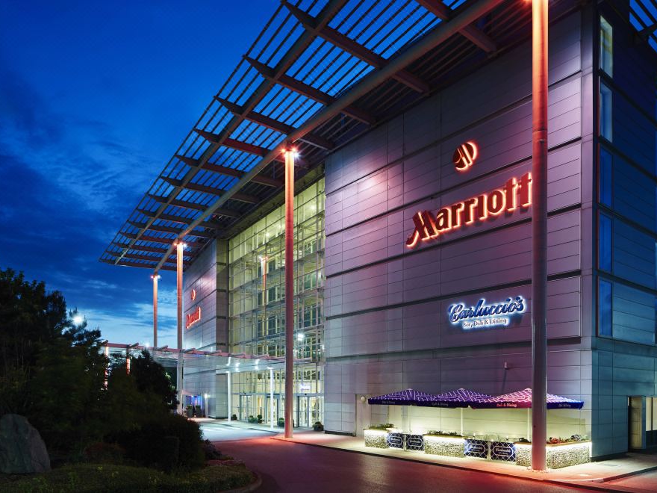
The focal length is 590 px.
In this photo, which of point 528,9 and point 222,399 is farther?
point 222,399

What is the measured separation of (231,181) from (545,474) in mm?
31563

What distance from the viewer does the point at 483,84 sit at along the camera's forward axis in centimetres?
2623

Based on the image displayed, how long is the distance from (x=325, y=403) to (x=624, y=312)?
1781cm

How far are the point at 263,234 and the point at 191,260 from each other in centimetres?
2132

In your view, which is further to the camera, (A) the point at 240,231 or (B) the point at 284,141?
(A) the point at 240,231

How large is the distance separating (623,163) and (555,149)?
3.10 metres

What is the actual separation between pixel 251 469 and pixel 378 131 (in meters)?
19.8

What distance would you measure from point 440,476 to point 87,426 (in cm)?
1027

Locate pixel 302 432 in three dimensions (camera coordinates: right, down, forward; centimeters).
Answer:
(-155, 1109, 3501)

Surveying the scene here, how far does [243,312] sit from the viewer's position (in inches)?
2049

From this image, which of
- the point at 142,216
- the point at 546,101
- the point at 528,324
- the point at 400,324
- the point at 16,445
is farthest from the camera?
the point at 142,216

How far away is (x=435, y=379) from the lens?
26.9 meters

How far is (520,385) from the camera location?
2295 centimetres

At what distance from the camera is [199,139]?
36.7 m

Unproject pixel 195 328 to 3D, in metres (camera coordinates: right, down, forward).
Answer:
(-14.38, 8.86, 63.27)

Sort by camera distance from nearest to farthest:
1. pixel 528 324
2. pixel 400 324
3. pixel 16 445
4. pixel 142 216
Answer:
pixel 16 445
pixel 528 324
pixel 400 324
pixel 142 216

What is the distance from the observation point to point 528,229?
923 inches

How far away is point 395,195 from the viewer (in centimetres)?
3046

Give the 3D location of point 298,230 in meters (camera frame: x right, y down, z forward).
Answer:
(-2.22, -1.17, 42.78)

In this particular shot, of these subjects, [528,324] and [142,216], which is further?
[142,216]

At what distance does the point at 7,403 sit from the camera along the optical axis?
14.9 m

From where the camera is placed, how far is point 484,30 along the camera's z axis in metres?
25.5
